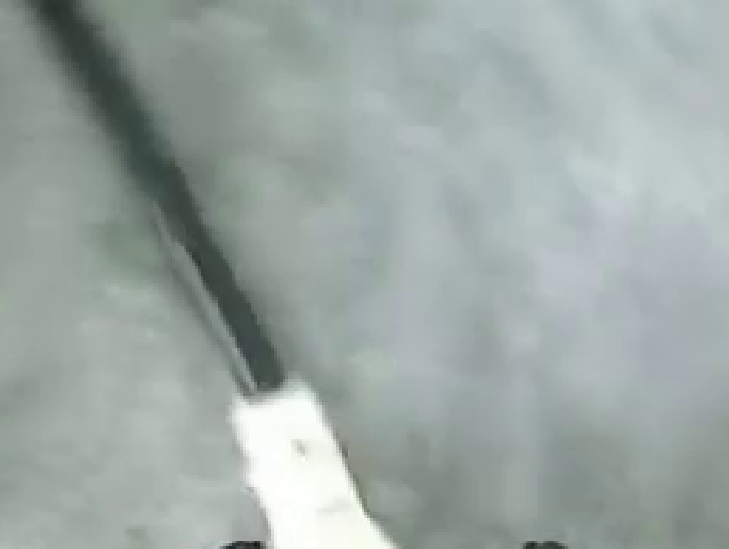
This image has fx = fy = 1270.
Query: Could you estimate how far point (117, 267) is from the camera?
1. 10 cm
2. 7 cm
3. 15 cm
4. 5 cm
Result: 3
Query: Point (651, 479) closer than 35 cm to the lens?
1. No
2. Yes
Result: 2
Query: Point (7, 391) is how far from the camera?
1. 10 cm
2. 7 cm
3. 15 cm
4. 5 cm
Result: 3
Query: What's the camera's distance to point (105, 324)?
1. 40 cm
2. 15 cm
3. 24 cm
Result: 2
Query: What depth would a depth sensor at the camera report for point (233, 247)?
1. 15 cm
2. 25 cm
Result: 1
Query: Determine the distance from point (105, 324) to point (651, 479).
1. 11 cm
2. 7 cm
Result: 2
